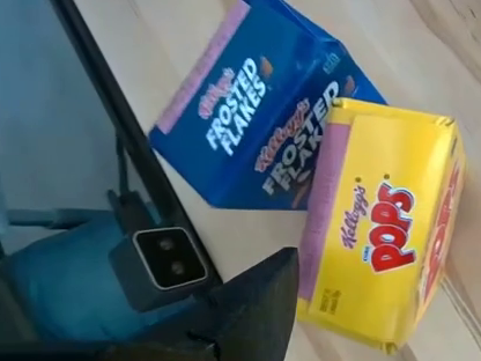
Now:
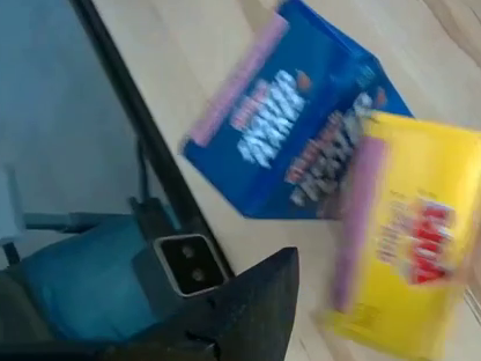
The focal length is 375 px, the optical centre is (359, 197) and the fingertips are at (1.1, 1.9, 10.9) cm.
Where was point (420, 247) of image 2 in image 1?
[385, 233]
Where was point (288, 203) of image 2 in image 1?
[258, 192]
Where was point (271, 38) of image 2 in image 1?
[234, 25]
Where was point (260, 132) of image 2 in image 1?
[227, 120]
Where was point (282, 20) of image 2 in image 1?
[246, 5]
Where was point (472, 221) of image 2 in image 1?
[437, 205]
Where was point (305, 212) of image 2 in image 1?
[278, 202]
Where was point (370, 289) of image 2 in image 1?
[336, 276]
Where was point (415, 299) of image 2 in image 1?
[381, 284]
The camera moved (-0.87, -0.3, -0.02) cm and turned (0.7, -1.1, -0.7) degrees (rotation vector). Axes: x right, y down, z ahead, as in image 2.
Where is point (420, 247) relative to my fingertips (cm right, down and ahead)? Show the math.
Same point in image 1: (385, 233)
Lens distortion: small
With the camera's turn undone = (385, 233) rotated by (-0.7, 1.1, 0.7) degrees = (392, 238)
Shift in x = 392 − 420 = -28 px
Pixels from centre = 392 − 359 = 33 px
Depth = (focal length × move right − pixels from centre × move ahead) ÷ shift = (375 × (-0.87) − 33 × (-0.02)) ÷ (-28) = (-326.25 − (-0.66)) ÷ (-28) = -325.59 ÷ (-28) = 11.6 cm
Right of the camera = (x − centre x) × depth ÷ focal length = (420 − 359) × 11.6 ÷ 375 = 1.9 cm
Down from the camera = (y − centre y) × depth ÷ focal length = (247 − 197) × 11.6 ÷ 375 = 1.5 cm
Offset = (right, down, depth) − fingertips = (1.9, 1.5, 11.6) − (1.1, 1.9, 10.9) = (0.8, -0.4, 0.7) cm
Would closing now pinch that exact spot? maybe
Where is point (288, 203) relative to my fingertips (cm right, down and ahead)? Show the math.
Same point in image 1: (258, 192)
Lens distortion: small
With the camera's turn undone = (258, 192) rotated by (-0.7, 1.1, 0.7) degrees = (266, 195)
Shift in x = 266 − 288 = -22 px
Pixels from centre = 266 − 359 = -93 px
Depth = (focal length × move right − pixels from centre × move ahead) ÷ shift = (375 × (-0.87) − (-93) × (-0.02)) ÷ (-22) = (-326.25 − 1.86) ÷ (-22) = -328.11 ÷ (-22) = 14.9 cm
Right of the camera = (x − centre x) × depth ÷ focal length = (288 − 359) × 14.9 ÷ 375 = -2.8 cm
Down from the camera = (y − centre y) × depth ÷ focal length = (203 − 197) × 14.9 ÷ 375 = 0.2 cm
Offset = (right, down, depth) − fingertips = (-2.8, 0.2, 14.9) − (1.1, 1.9, 10.9) = (-3.9, -1.7, 4.0) cm
Would closing now pinch that exact spot? no
